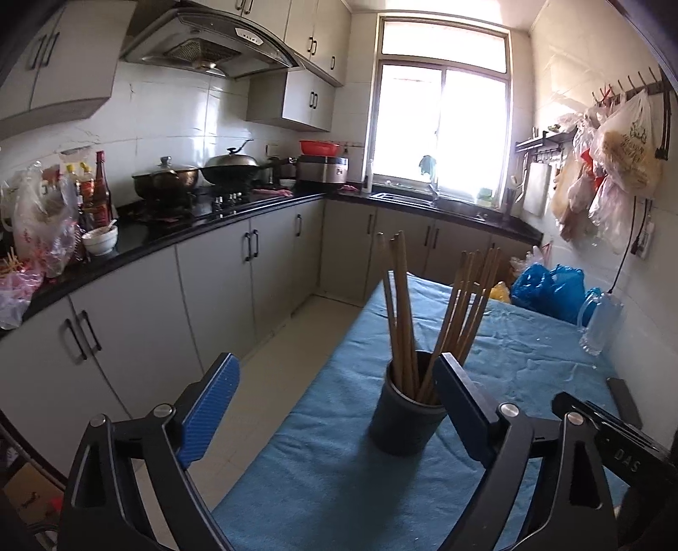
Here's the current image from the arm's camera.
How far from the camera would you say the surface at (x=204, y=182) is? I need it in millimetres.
~1278 mm.
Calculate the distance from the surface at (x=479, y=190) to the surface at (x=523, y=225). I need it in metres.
~0.459 m.
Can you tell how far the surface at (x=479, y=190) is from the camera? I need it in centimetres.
~174.7 cm.
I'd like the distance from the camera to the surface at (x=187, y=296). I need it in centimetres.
~79.6 cm.
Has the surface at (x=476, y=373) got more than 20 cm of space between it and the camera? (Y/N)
Y.
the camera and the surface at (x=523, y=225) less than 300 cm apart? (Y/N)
Y.
